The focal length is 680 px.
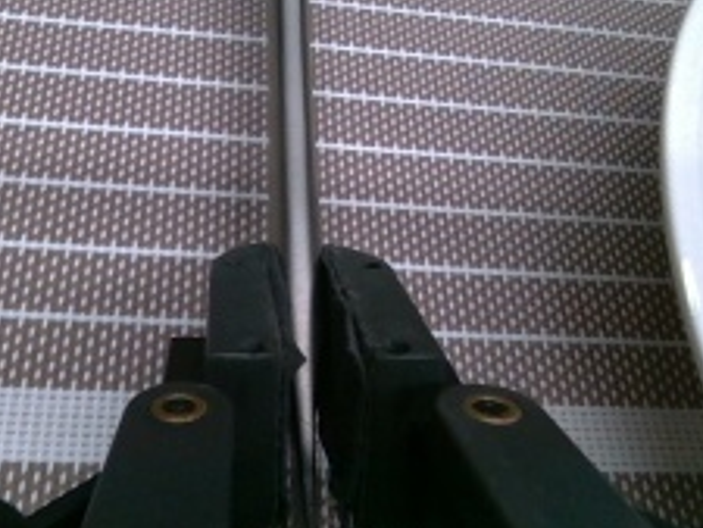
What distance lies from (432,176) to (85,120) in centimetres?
6.8

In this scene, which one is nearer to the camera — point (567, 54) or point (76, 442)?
point (76, 442)

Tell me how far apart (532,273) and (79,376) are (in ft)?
0.274

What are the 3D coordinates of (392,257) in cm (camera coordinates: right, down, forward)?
(0.7, -0.1, 12.7)

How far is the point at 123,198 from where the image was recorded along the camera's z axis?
117 mm

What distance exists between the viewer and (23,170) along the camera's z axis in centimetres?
11.4

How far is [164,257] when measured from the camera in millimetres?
114

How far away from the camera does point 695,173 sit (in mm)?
105

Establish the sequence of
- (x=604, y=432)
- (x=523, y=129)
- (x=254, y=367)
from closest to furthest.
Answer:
(x=254, y=367), (x=604, y=432), (x=523, y=129)

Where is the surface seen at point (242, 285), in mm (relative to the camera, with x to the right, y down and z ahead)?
(-15, 3, 89)

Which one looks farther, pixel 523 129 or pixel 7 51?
pixel 523 129

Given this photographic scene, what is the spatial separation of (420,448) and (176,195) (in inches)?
2.59

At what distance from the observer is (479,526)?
0.207 ft

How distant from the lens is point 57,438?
9.6 centimetres

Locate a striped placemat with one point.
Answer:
[51, 132]

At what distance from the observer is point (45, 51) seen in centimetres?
12.6

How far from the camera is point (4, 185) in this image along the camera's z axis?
11.1 centimetres

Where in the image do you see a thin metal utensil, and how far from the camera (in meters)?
(289, 85), 0.104 meters

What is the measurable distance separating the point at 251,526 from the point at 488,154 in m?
0.092
